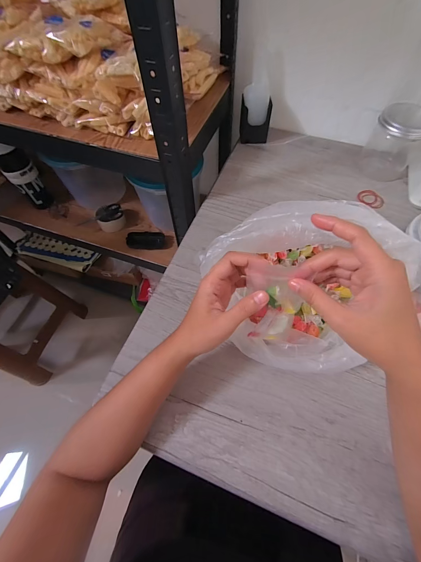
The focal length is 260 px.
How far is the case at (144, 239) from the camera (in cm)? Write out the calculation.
Endpoints: (125, 240), (166, 240)
True size ≈ 12.4 cm
Size in pixels = 166 - 125 = 41 px
Depth = focal length · true size / size in pixels = 260 · 12.4 / 41 = 78.6 cm
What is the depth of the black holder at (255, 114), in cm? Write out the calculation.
Endpoints: (258, 84), (253, 144)
True size ≈ 12.8 cm
Size in pixels = √((258 - 253)² + (144 - 84)²) = 60 px
Depth = focal length · true size / size in pixels = 260 · 12.8 / 60 = 55.5 cm
